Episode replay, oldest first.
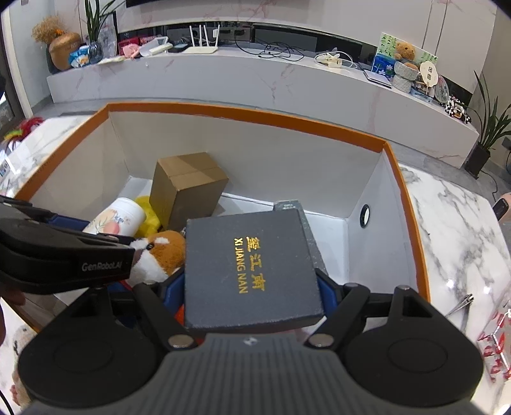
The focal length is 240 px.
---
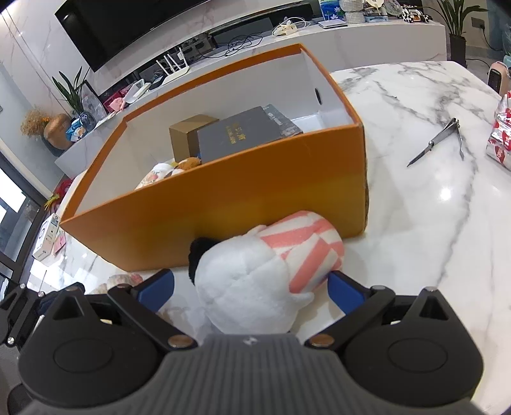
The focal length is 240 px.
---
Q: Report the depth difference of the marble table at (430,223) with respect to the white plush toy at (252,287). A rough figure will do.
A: 0.04 m
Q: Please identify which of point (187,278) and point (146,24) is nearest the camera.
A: point (187,278)
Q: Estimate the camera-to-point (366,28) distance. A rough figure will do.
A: 0.93 m
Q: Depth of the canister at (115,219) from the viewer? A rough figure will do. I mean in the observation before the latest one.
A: 0.19 m
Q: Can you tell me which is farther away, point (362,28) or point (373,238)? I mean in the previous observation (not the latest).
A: point (362,28)
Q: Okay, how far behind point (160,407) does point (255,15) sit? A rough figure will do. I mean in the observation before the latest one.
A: 1.03 m
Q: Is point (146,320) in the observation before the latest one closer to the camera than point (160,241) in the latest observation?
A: yes
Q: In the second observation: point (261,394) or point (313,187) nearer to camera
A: point (261,394)
